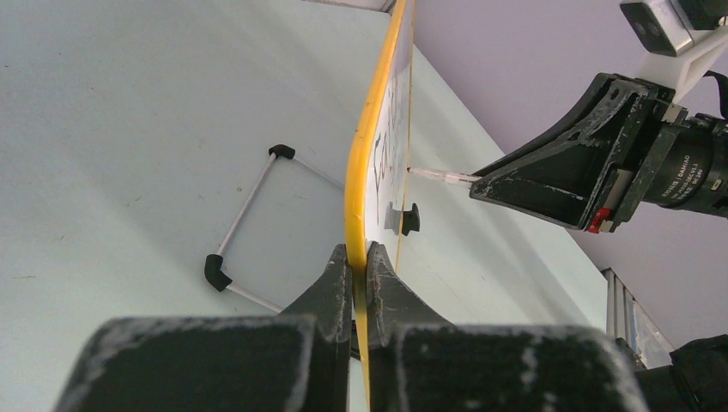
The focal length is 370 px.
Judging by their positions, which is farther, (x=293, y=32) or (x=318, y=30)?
(x=318, y=30)

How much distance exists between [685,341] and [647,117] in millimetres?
773

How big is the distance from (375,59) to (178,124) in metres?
0.390

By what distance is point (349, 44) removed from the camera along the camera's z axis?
0.583 metres

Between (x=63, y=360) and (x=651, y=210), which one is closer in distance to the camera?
(x=63, y=360)

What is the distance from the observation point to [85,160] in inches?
9.55

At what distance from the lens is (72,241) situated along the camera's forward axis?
0.214 m

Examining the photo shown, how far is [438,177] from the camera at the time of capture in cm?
30.3

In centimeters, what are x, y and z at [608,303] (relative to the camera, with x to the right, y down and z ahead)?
(44.5, 17.9, 67.4)

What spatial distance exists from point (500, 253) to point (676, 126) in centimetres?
32.6

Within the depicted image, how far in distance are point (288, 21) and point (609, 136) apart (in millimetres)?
427

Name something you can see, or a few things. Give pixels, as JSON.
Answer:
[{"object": "wire stand", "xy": [214, 269]}]

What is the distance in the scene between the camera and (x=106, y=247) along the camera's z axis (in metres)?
0.223

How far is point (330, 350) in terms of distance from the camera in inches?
1.74

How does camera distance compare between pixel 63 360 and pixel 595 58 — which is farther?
pixel 595 58

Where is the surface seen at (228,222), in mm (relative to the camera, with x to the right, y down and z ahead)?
(-106, 13, 284)

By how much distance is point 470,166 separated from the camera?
0.618 meters

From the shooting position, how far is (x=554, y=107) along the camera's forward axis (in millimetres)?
706
